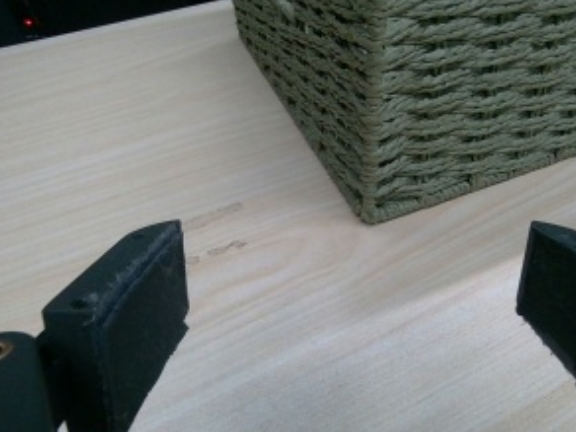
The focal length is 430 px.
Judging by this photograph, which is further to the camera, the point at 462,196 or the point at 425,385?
the point at 462,196

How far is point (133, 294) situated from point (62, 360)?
1.4 centimetres

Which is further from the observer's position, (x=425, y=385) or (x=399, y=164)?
(x=399, y=164)

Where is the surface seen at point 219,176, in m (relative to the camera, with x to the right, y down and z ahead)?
(-0.040, -0.023, 0.259)

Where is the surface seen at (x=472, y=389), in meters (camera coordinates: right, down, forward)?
(0.070, 0.066, 0.158)

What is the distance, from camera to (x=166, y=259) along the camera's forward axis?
90 millimetres

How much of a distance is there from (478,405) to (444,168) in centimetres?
10.8

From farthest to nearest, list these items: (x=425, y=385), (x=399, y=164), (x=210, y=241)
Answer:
(x=210, y=241) → (x=399, y=164) → (x=425, y=385)

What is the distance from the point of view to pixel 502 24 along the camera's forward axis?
0.548ft

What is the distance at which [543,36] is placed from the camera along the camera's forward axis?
0.177 m

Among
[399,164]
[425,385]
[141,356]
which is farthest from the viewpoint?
[399,164]

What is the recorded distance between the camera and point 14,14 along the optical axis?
1077 millimetres

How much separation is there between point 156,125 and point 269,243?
0.459 feet

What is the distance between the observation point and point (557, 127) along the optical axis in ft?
0.707

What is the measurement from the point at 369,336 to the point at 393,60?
0.366ft

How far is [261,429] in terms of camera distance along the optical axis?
15.9 cm

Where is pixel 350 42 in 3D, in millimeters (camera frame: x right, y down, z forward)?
(25, -70, 172)

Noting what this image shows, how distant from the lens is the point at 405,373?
165 millimetres

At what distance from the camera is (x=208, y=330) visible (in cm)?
18.9

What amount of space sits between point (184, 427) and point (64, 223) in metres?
0.141

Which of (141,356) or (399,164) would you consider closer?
(141,356)

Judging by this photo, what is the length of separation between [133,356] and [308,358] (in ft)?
0.362

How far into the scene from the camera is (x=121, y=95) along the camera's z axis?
0.336 m
